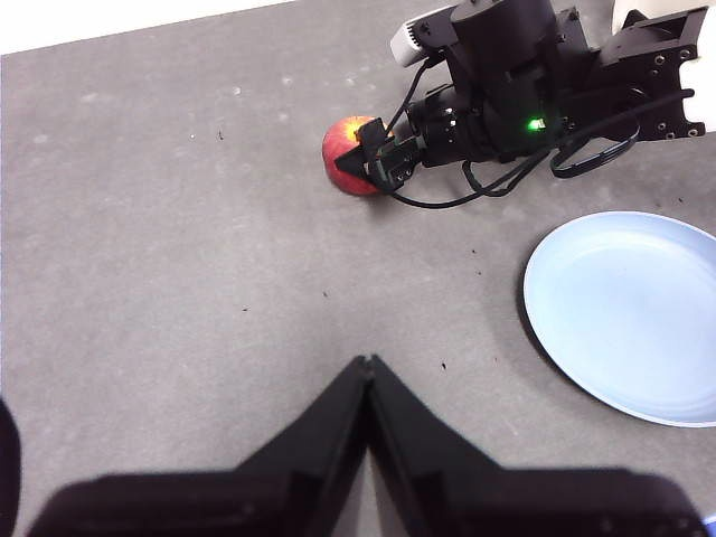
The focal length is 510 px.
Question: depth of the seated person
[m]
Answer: not found

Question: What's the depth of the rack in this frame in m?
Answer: not in view

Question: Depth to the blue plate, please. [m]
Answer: 0.421 m

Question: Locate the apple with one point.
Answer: (336,142)

